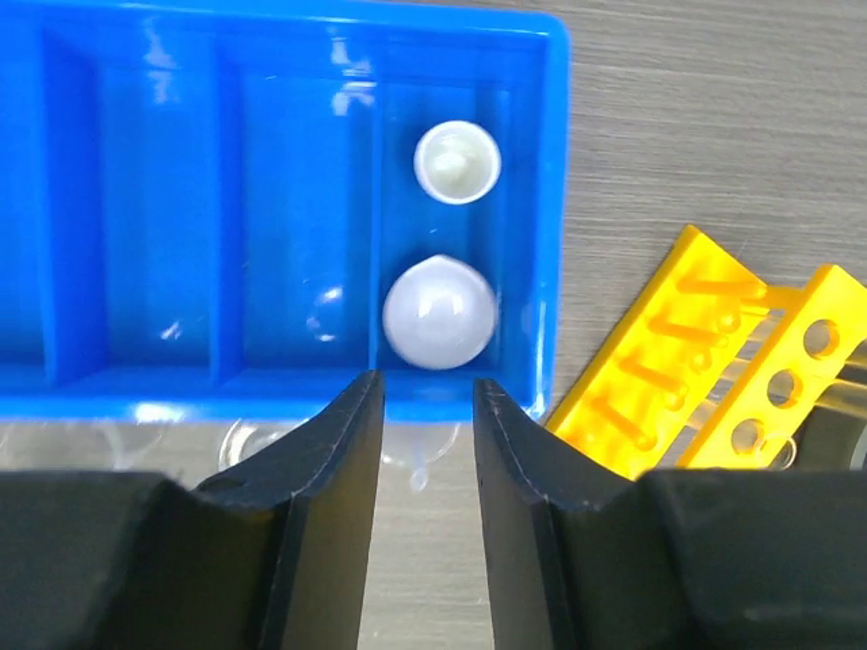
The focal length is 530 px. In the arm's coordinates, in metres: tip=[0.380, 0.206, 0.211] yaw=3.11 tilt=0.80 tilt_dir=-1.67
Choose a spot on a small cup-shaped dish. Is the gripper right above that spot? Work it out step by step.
Small cup-shaped dish: pixel (458, 163)
Where the gripper would land: (410, 332)
Gap right in the image ≈ 0.026 m
Gap up in the image ≈ 0.098 m
Image right, in the arm's axes = (cos(yaw), sin(yaw)) = (cos(3.11), sin(3.11)) = (-1.000, 0.032)
Image up, in the arm's axes = (-sin(yaw), cos(yaw)) = (-0.032, -1.000)
Move = gap right · image right + gap up · image up = 0.026 · (-1.000, 0.032) + 0.098 · (-0.032, -1.000) = (-0.029, -0.097) m
New position = tip + move = (0.380, 0.206) + (-0.029, -0.097) = (0.351, 0.109) m
Length of the move = √((-0.029)² + (-0.097)²) = 0.101 m
Lined up (within 0.02 m)? 0.101 ≥ 0.02, so no
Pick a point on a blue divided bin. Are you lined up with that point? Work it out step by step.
Blue divided bin: pixel (214, 209)
Where the gripper would land: (410, 332)
Gap right in the image ≈ -0.103 m
Gap up in the image ≈ 0.067 m
Image right, in the arm's axes = (cos(yaw), sin(yaw)) = (cos(3.11), sin(3.11)) = (-1.000, 0.032)
Image up, in the arm's axes = (-sin(yaw), cos(yaw)) = (-0.032, -1.000)
Move = gap right · image right + gap up · image up = -0.103 · (-1.000, 0.032) + 0.067 · (-0.032, -1.000) = (0.101, -0.070) m
New position = tip + move = (0.380, 0.206) + (0.101, -0.070) = (0.481, 0.136) m
Length of the move = √(0.101² + (-0.070)²) = 0.123 m
Lined up (within 0.02 m)? 0.123 ≥ 0.02, so no
